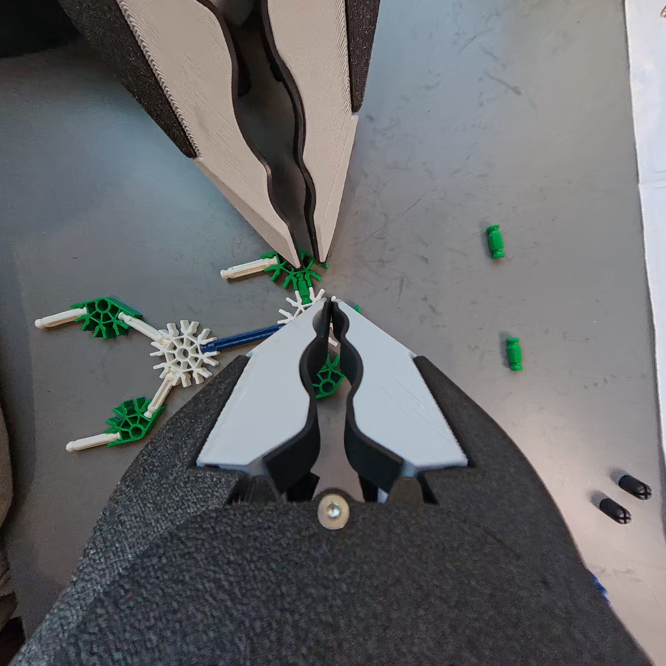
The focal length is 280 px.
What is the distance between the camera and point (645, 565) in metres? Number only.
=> 0.157
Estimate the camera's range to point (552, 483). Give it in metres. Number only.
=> 0.158
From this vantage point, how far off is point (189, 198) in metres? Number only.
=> 0.162
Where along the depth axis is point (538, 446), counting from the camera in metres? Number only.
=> 0.158
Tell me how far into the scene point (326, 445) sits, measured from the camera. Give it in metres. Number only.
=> 0.164
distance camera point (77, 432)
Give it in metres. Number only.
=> 0.170
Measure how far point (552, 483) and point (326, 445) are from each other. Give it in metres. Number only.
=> 0.129
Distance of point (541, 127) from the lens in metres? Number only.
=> 0.151
